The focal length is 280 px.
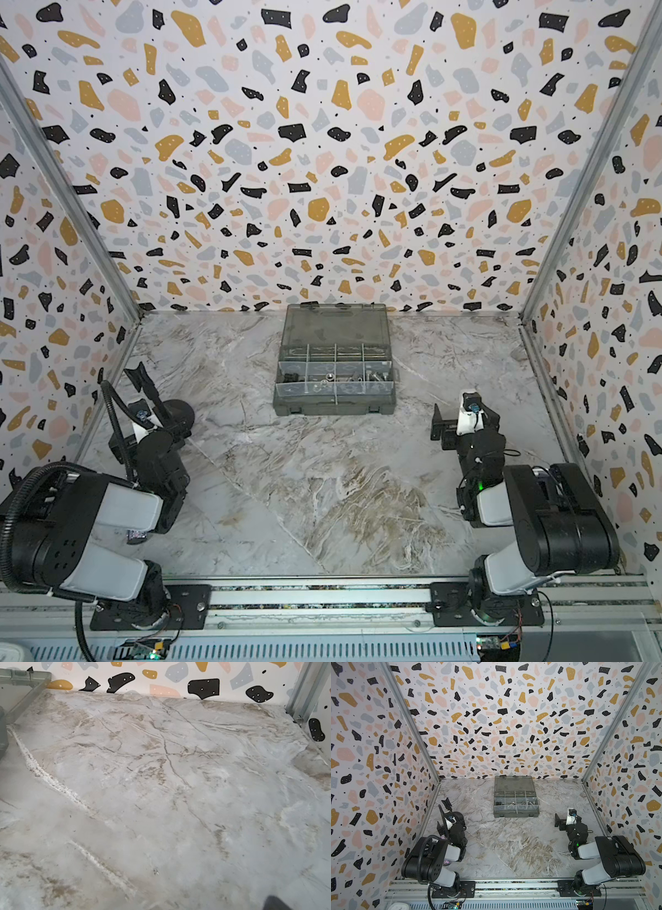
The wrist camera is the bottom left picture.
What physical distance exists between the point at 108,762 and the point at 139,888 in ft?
0.468

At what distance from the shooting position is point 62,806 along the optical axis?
256 millimetres

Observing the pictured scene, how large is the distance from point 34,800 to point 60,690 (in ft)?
0.772

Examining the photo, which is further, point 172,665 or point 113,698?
point 172,665

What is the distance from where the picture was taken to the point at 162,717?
40.6cm

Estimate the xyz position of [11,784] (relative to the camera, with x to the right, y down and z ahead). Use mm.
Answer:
(-157, -1, 263)

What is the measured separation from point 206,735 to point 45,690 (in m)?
0.262

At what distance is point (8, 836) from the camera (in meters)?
0.223

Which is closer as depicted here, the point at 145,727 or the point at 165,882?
the point at 165,882

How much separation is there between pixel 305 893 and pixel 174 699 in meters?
0.311

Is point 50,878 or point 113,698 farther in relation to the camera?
point 113,698

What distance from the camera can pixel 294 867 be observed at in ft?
0.842

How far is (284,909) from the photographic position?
0.315 feet

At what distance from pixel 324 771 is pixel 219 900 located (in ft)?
0.741

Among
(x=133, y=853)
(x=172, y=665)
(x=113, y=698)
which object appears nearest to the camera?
(x=133, y=853)

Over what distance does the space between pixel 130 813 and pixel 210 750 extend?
0.147 meters

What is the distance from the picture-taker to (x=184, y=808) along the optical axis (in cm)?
28.3

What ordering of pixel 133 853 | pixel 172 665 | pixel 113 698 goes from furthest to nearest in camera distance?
1. pixel 172 665
2. pixel 113 698
3. pixel 133 853

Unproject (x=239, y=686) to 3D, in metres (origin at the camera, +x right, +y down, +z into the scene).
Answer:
(0.126, -0.165, 0.502)

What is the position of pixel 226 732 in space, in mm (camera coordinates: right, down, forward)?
(81, -71, 399)

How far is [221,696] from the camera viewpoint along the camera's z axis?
1.672ft

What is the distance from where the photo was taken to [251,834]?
0.902 feet

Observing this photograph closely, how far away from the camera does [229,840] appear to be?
0.265 metres
